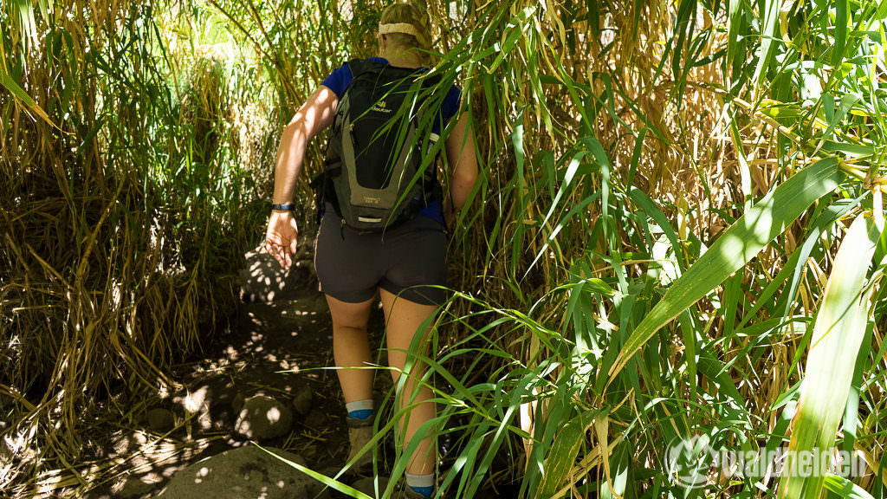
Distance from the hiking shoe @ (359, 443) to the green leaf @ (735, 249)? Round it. 172cm.
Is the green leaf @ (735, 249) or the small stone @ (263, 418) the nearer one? The green leaf.
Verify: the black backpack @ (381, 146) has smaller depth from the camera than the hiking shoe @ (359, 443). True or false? True.
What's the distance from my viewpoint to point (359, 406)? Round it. 310cm.
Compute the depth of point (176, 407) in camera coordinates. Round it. 350cm.
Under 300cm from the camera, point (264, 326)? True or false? False.
